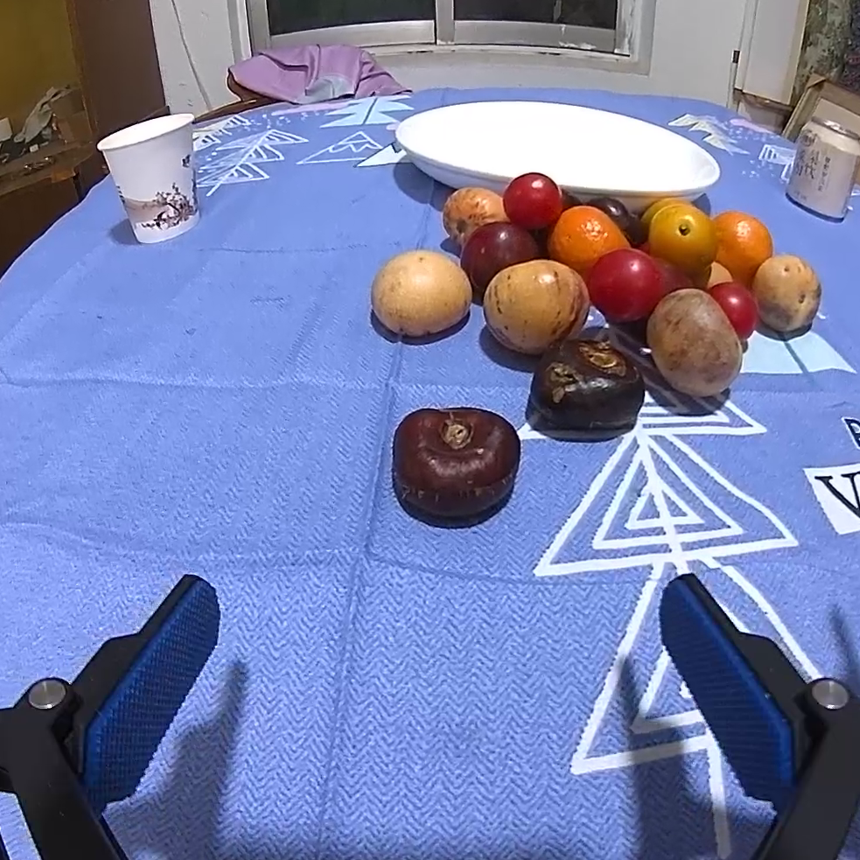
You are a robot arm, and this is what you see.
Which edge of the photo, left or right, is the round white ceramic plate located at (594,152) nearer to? right
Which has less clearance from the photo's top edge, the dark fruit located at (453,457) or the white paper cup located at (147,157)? the white paper cup
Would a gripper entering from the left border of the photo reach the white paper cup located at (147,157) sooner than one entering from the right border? yes
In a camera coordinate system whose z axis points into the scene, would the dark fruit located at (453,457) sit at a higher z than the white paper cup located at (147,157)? no
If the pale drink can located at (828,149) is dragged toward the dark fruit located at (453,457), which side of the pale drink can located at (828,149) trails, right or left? right
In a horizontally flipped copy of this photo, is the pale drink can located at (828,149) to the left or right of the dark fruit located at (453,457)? left
